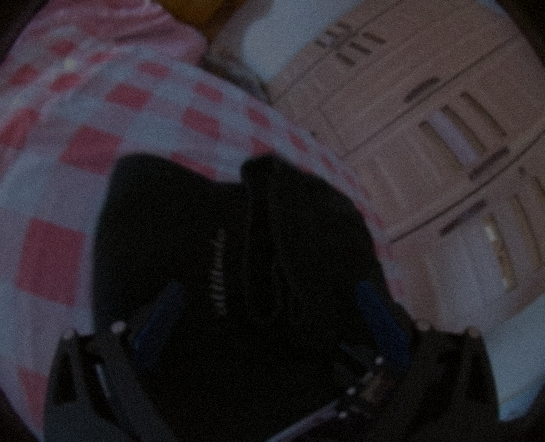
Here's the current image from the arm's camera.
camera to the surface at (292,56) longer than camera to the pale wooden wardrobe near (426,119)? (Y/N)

Y.

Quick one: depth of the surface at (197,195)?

The camera sees the surface at (197,195) at a depth of 16.9 cm.

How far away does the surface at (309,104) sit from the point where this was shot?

From where the picture was taken, the surface at (309,104) is about 104.2 cm away.

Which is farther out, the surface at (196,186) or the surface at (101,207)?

Comparing how far the surface at (196,186) and the surface at (101,207) are from the camera, the farther is the surface at (196,186).

